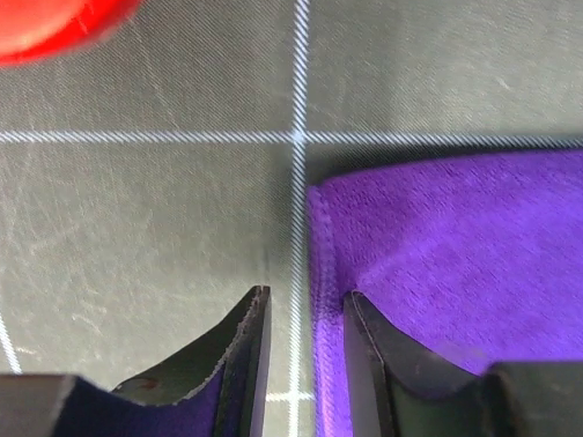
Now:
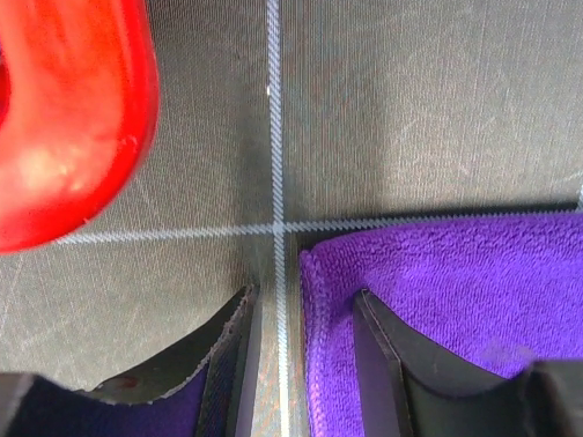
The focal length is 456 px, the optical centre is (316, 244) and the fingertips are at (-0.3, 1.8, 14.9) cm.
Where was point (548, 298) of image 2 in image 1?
[573, 243]
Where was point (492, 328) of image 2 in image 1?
[510, 272]
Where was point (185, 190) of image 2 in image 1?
[202, 89]
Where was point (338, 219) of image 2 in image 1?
[363, 131]
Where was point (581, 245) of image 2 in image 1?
out of view
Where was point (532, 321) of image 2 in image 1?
[554, 267]
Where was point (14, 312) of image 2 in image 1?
[23, 215]
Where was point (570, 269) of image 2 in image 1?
out of view
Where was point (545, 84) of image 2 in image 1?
out of view
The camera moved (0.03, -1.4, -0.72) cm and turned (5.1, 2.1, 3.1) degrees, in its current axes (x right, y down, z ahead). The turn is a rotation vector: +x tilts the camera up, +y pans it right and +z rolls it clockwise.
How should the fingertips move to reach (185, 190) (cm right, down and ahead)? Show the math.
In image 1: (202, 89)
Lens distortion: small
Without the rotation = (202, 89) rotated by (-5.1, -2.1, -3.1) degrees = (180, 138)
Parallax in y = 138 - 190 = -52 px
Pixels from centre = 138 - 244 = -106 px
Depth = (focal length * move down - pixels from centre * move ahead) / parallax = (456 * (-1.4) - (-106) * (-0.72)) / (-52) = (-638.4 - 76.32) / (-52) = -714.72 / (-52) = 13.7 cm
Right of the camera = (x - centre x) * depth / focal length = (185 - 316) * 13.7 / 456 = -3.9 cm
Down from the camera = (y - centre y) * depth / focal length = (190 - 244) * 13.7 / 456 = -1.6 cm
From the fingertips = (right, down, depth) - fingertips = (-3.9, -1.6, 13.7) - (-0.3, 1.8, 14.9) = (-3.6, -3.4, -1.2) cm
Would the fingertips close on that exact spot? no
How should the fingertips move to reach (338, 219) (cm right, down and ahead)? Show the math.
In image 1: (363, 131)
Lens distortion: small
Without the rotation = (363, 131) rotated by (-5.1, -2.1, -3.1) degrees = (341, 172)
Parallax in y = 172 - 219 = -47 px
Pixels from centre = 172 - 244 = -72 px
Depth = (focal length * move down - pixels from centre * move ahead) / parallax = (456 * (-1.4) - (-72) * (-0.72)) / (-47) = (-638.4 - 51.84) / (-47) = -690.24 / (-47) = 14.7 cm
Right of the camera = (x - centre x) * depth / focal length = (338 - 316) * 14.7 / 456 = 0.7 cm
Down from the camera = (y - centre y) * depth / focal length = (219 - 244) * 14.7 / 456 = -0.8 cm
From the fingertips = (right, down, depth) - fingertips = (0.7, -0.8, 14.7) - (-0.3, 1.8, 14.9) = (1.0, -2.6, -0.2) cm
Would the fingertips close on that exact spot? no
